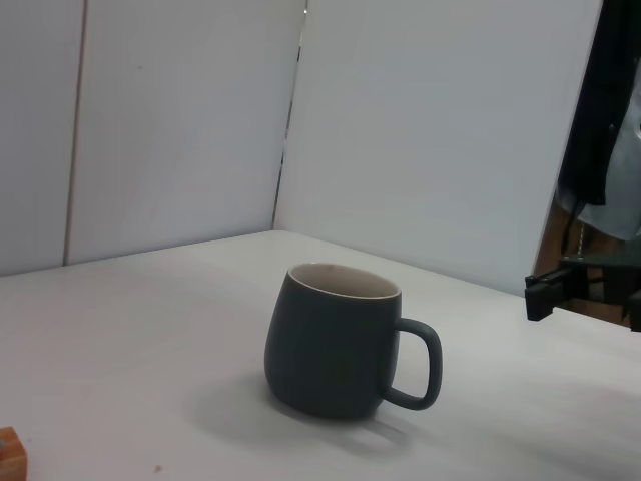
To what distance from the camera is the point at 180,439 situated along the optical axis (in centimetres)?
35.6

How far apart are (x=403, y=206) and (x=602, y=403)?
431 millimetres

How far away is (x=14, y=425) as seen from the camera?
0.34m

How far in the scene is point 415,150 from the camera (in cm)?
86.4

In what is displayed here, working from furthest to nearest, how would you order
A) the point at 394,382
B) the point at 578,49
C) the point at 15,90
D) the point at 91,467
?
the point at 578,49
the point at 15,90
the point at 394,382
the point at 91,467

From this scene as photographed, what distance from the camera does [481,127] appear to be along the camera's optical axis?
0.82m

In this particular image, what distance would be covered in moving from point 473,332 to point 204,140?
404 millimetres

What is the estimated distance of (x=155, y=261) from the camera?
0.70m

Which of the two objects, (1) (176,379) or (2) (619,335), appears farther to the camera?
(2) (619,335)

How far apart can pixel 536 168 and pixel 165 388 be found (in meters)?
0.57

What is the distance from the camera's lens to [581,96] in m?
0.79

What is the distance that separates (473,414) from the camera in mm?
451

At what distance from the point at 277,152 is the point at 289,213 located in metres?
0.10

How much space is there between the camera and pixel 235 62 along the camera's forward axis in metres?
0.80

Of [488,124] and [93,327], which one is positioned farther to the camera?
[488,124]

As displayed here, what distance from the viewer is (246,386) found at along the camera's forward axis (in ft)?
1.43

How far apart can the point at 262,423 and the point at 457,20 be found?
0.63 meters

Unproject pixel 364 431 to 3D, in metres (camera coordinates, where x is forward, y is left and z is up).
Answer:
(0.400, -0.033, -0.123)

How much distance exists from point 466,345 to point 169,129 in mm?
413

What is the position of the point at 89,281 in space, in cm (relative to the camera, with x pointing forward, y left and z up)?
(60.1, 21.9, -3.7)

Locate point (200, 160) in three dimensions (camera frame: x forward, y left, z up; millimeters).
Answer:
(784, 145, 106)

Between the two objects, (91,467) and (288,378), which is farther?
(288,378)

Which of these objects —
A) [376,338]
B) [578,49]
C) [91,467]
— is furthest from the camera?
[578,49]
